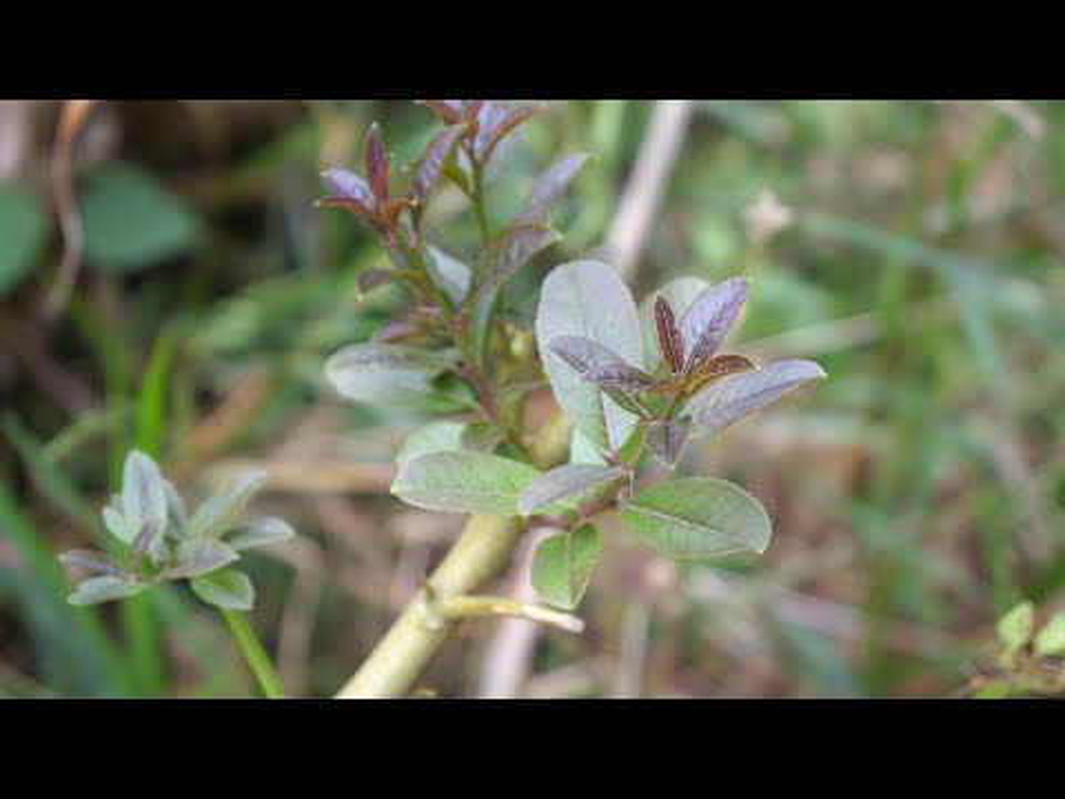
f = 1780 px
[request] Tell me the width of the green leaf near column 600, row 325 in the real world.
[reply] about 23mm
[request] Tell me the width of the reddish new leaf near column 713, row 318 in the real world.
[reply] about 9mm
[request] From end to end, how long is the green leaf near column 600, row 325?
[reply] about 43mm
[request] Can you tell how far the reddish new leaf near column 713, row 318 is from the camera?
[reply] about 382mm
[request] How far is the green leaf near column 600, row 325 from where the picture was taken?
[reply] about 409mm
